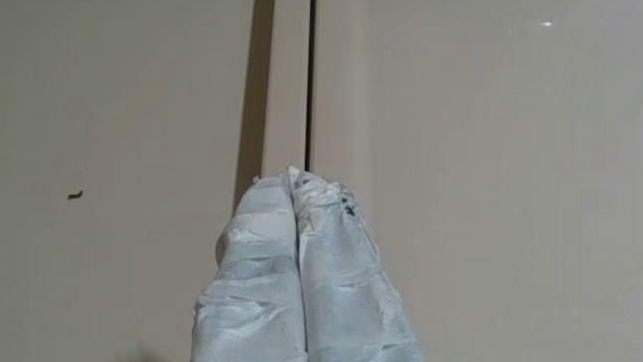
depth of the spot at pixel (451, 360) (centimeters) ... 22.1
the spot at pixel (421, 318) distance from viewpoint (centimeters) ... 23.1
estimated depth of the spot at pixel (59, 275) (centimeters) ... 22.4
